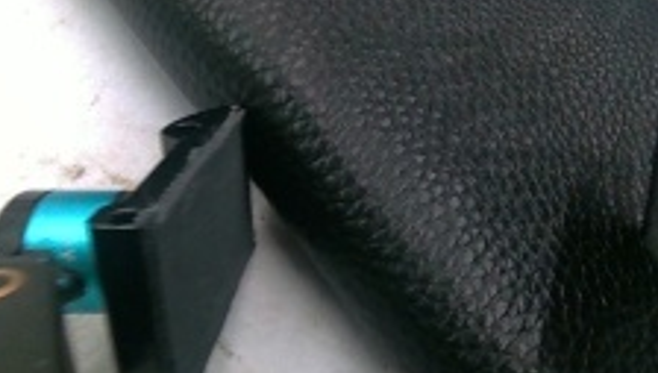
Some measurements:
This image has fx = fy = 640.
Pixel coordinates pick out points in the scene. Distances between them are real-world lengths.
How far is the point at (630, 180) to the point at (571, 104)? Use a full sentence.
The Euclidean distance from the point at (630, 180) to the point at (571, 104) measures 14 millimetres.
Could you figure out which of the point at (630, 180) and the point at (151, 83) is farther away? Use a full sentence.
Of the point at (630, 180) and the point at (151, 83), the camera is farther from the point at (151, 83).
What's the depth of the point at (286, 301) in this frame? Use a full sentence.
In this image, the depth of the point at (286, 301) is roughly 100 millimetres.
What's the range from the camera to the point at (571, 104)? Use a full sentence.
The z-distance from the camera to the point at (571, 104) is 93 millimetres.
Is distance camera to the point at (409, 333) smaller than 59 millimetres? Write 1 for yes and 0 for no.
0
